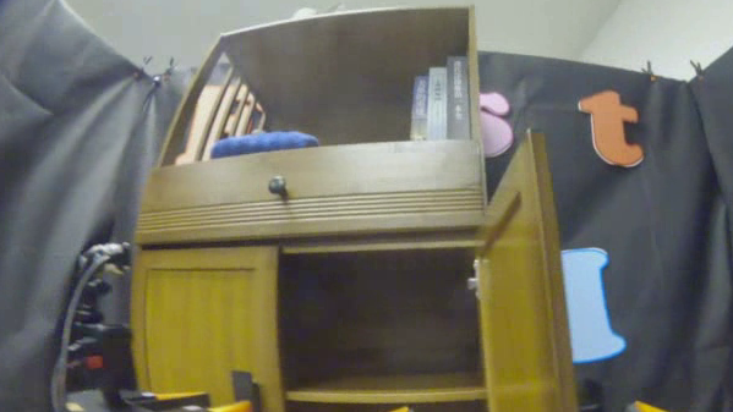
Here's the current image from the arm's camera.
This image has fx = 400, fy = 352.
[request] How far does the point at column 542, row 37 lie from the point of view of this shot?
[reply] Approximately 80.6 in.
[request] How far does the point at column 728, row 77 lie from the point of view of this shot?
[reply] Approximately 29.6 in.
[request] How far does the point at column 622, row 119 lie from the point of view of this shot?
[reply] Approximately 35.7 in.
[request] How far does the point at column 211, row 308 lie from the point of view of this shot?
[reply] Approximately 19.1 in.
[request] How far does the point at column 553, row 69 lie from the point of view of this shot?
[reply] Approximately 40.6 in.
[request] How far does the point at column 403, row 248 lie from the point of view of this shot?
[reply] Approximately 18.9 in.
